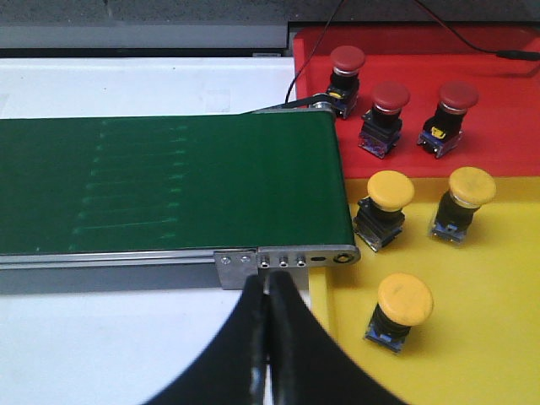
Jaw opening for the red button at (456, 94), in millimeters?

Best guess: 37 millimeters.

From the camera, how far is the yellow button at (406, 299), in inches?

I'd say 11.3 inches.

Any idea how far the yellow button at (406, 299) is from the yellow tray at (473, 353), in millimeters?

That's roughly 101 millimeters.

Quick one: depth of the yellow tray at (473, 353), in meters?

Estimated at 0.335 meters.

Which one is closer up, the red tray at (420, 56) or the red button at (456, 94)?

Going with the red button.

